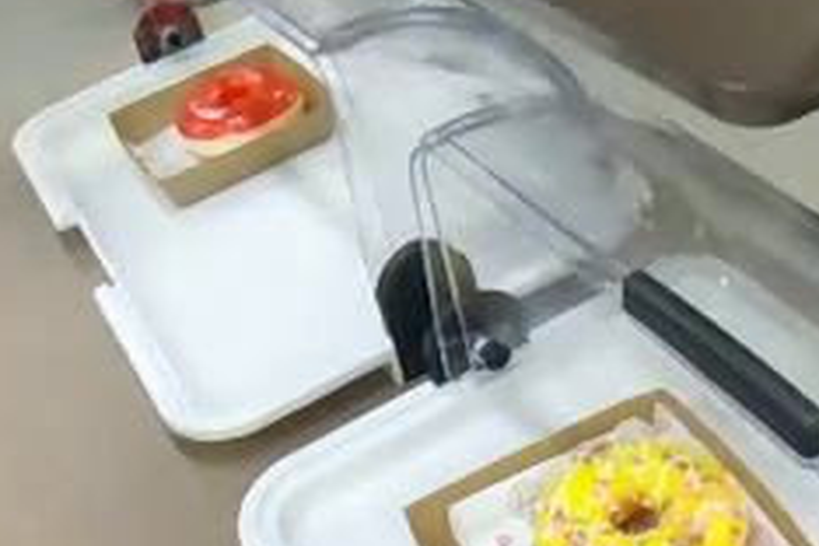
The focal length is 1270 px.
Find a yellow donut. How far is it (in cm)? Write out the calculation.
Location: (645, 523)
Edges: (537, 532), (747, 532)
Size in pixels = 747 - 537 = 210 px
Actual size ≈ 9.4 cm
Depth = focal length × actual size / size in pixels = 1270 × 9.4 / 210 = 56.8 cm
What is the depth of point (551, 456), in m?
0.60
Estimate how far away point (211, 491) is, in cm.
67.6
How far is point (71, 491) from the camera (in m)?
0.70
